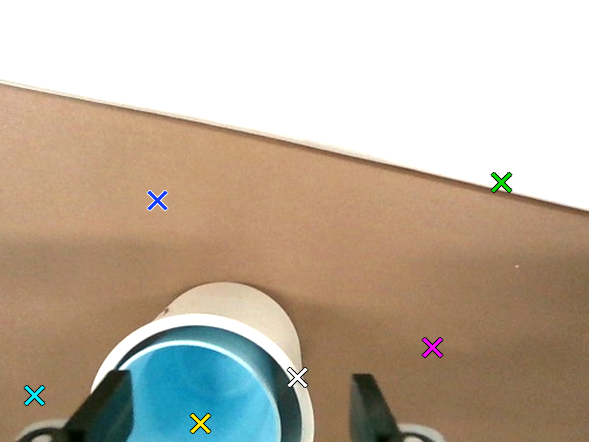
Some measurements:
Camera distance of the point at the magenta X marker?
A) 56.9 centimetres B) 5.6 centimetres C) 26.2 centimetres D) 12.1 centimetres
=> C) 26.2 centimetres
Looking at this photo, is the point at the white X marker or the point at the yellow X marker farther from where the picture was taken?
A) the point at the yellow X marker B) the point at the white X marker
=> A) the point at the yellow X marker
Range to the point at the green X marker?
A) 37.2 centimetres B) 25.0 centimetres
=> B) 25.0 centimetres
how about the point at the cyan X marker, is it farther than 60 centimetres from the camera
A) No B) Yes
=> A) No
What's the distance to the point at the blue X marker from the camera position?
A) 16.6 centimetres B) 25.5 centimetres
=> B) 25.5 centimetres
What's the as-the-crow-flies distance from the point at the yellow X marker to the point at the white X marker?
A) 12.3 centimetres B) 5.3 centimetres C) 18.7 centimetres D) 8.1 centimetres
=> D) 8.1 centimetres
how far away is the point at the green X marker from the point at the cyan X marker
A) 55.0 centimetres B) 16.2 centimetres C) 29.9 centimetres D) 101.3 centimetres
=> C) 29.9 centimetres
